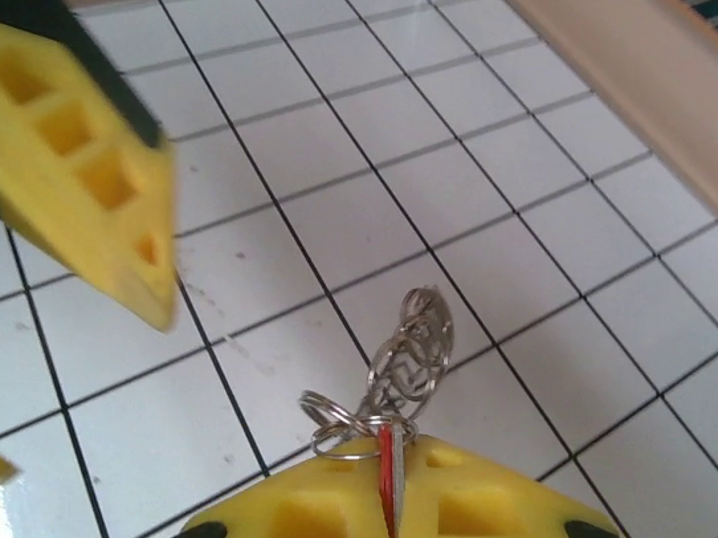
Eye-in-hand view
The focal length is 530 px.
The spot at pixel column 219, row 274 or the spot at pixel column 427, row 40, farther from camera? The spot at pixel column 427, row 40.
Distance from camera to the spot at pixel column 276, row 313: does it exceed 20cm? Yes.
the depth at the spot at pixel column 171, row 384? (in cm) About 37.3cm.
Determine the distance from the spot at pixel column 674, row 204 to the spot at pixel column 276, row 313. (in cm) About 41.9cm.
distance camera the spot at pixel column 7, row 504
(in cm) About 32.4cm.
How far apart are the spot at pixel column 171, row 384 and the spot at pixel column 203, row 480 in real space, point to point? (in cm) About 7.0cm.
